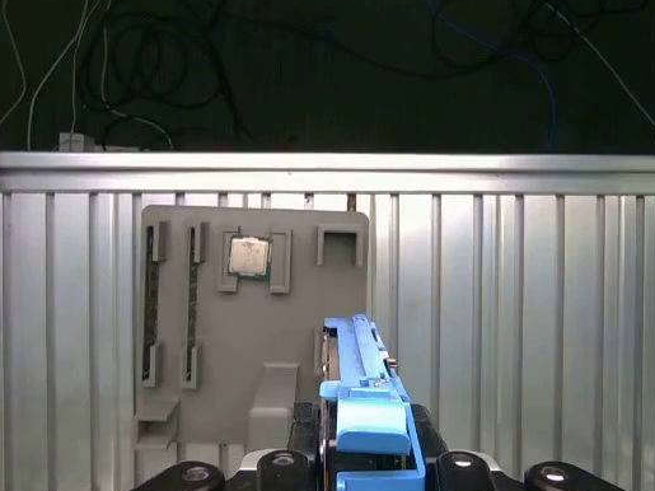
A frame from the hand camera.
Input: Work out how far the spot at pixel column 98, row 420 is from the disk at column 363, row 384. Report lengths in centimeters. Roughly is fine.
Output: 41 cm
Input: Of the spot at pixel column 32, row 214 and the spot at pixel column 447, row 24, is the latter farther from the camera? Answer yes or no.
Output: yes
Input: The tray at column 272, row 303 farther than the disk at column 363, row 384 by? Report lengths in centimeters. Roughly is fine.
Output: 31 cm
Input: depth of the spot at pixel column 98, row 420
Report lengths in centimeters. Roughly is fine.
Output: 47 cm
Input: How far off is the spot at pixel column 627, row 38 from whoever took this picture? Report lengths in centimeters. Roughly is fine.
Output: 130 cm
Input: How far away does the spot at pixel column 328, row 223 sit from the point where this was shot? Report lengths in centimeters. Roughly is fine.
Output: 45 cm
Input: Looking at this photo, what's the depth of the spot at pixel column 346, row 1? Report lengths in centimeters. Roughly is fine.
Output: 128 cm
